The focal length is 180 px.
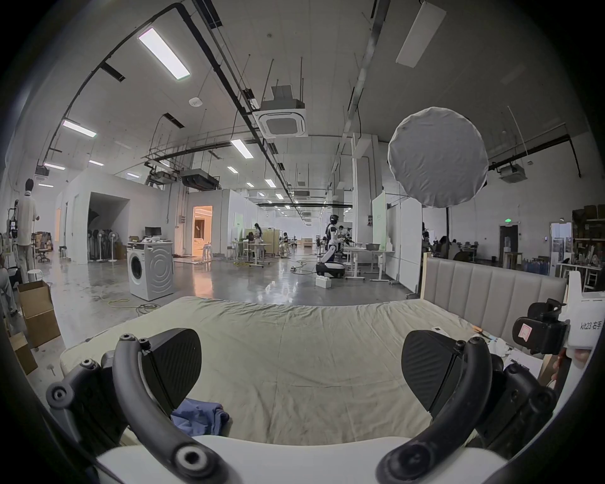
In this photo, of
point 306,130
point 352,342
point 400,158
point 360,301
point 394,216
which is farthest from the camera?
point 394,216

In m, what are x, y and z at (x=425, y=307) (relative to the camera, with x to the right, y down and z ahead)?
(0.882, 0.466, 1.040)

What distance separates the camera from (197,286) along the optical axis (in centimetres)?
310.9

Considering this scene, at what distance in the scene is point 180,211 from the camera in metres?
6.620

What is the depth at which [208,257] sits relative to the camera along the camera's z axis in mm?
6384

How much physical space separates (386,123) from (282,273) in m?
6.159

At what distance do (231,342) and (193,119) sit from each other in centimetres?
728.5

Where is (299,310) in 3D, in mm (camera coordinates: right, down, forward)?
(-20, 452, 1150)

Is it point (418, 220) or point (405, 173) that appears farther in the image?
point (418, 220)

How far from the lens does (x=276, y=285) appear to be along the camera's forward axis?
367.2cm

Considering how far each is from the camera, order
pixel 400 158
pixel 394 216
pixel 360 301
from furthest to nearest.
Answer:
1. pixel 394 216
2. pixel 360 301
3. pixel 400 158

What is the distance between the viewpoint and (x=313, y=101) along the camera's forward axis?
4.474 meters

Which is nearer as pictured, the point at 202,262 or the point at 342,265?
the point at 342,265

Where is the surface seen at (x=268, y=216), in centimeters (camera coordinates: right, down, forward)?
(-155.1, -122.7, 806.1)

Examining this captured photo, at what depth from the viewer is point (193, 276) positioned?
388.1cm

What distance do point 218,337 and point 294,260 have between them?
6.344m

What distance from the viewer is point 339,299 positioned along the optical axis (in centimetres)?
276.1

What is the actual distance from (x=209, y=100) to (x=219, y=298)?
18.815ft

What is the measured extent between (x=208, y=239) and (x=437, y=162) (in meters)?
8.017

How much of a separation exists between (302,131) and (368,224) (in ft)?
12.956

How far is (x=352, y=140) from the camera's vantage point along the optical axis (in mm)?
6252

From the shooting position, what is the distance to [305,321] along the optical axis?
972 mm

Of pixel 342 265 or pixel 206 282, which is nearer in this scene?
pixel 206 282
